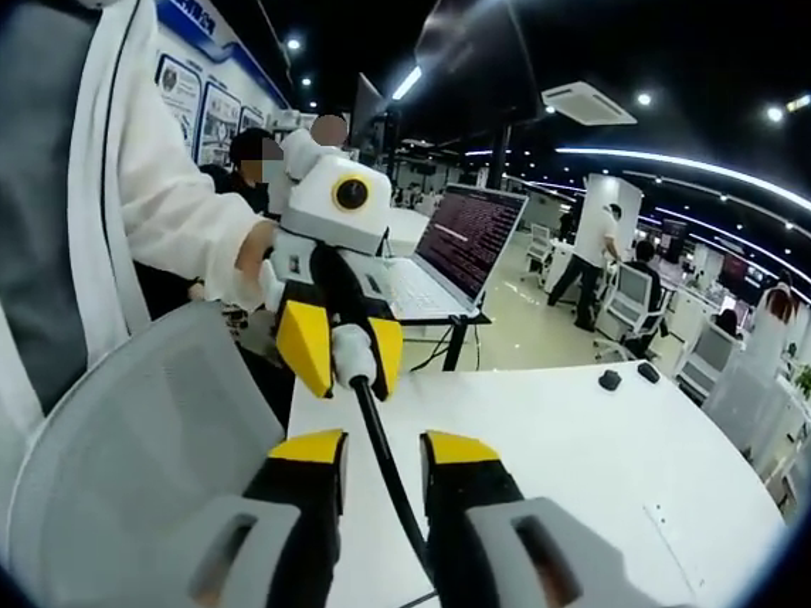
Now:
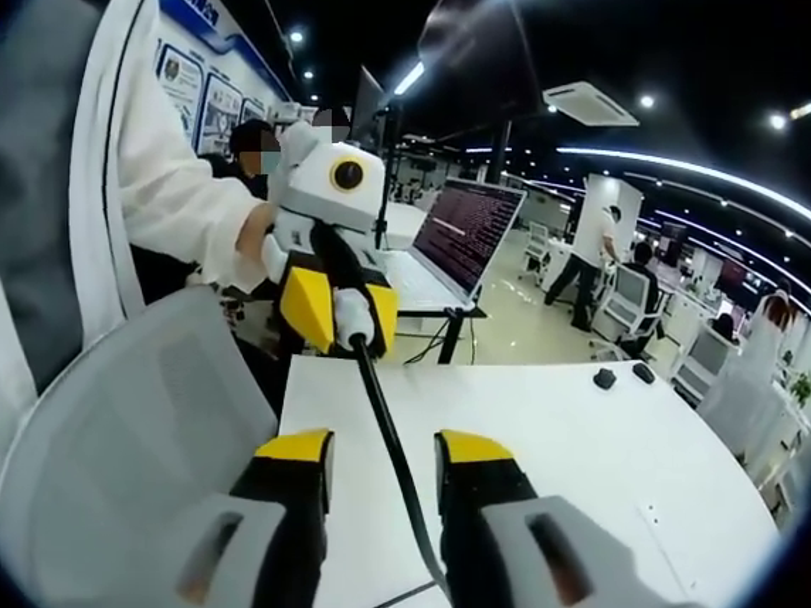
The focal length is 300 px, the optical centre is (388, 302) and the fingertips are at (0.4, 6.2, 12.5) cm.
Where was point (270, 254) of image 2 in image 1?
[267, 282]
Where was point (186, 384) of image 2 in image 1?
[192, 397]
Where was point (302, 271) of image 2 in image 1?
[298, 305]
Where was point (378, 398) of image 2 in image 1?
[376, 426]
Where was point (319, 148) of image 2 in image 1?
[321, 164]
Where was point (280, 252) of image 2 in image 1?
[276, 282]
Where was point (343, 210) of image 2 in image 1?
[346, 231]
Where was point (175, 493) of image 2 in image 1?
[181, 504]
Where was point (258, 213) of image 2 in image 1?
[258, 231]
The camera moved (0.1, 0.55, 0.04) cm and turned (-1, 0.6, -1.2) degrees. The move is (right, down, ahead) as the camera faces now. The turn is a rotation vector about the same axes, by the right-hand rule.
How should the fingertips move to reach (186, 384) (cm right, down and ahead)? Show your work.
Match in image 1: (192, 397)
Lens distortion: too large to triangulate
Depth by eye ≈ 25.3 cm
Right of the camera ≈ -21.2 cm
Down from the camera ≈ 8.7 cm
From the fingertips = (right, down, depth) − fingertips = (-21.2, 8.7, 25.3) − (0.4, 6.2, 12.5) = (-21.6, 2.5, 12.8) cm
Would closing now pinch that exact spot? no
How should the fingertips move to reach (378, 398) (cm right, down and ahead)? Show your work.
Match in image 1: (376, 426)
Lens distortion: too large to triangulate
Depth by eye ≈ 12.8 cm
Right of the camera ≈ -0.4 cm
Down from the camera ≈ 4.3 cm
From the fingertips = (right, down, depth) − fingertips = (-0.4, 4.3, 12.8) − (0.4, 6.2, 12.5) = (-0.8, -1.9, 0.3) cm
Would closing now pinch that exact spot? no
